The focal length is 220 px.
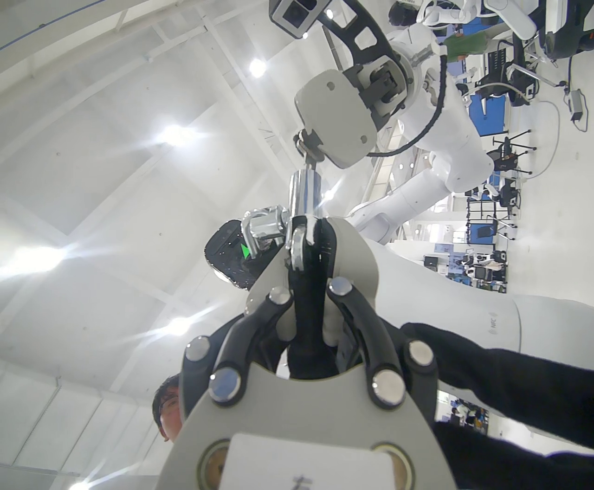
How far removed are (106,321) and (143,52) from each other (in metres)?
3.906

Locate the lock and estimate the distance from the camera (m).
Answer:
[304,192], 0.119 m

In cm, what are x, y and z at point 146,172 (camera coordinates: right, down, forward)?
(-225.9, -91.3, 310.5)

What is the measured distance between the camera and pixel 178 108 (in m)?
3.241

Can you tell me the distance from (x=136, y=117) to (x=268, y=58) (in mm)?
2660

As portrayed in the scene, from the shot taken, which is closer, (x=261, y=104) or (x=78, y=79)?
(x=78, y=79)

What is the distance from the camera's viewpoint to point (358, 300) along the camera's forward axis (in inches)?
3.24

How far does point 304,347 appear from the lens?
9.7 cm

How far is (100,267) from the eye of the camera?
2.943m

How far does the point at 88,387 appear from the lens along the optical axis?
9.967 feet

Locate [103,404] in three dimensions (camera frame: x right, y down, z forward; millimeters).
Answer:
(-3229, 2738, 3187)

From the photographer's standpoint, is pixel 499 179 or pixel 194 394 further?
pixel 499 179

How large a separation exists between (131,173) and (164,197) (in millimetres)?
547

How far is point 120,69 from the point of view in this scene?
2.638 meters

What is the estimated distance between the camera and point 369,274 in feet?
0.315

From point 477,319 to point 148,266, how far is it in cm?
404.4

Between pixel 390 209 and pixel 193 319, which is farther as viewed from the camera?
pixel 193 319

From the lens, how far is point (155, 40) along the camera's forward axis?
2.834m

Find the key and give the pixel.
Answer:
(308, 157)
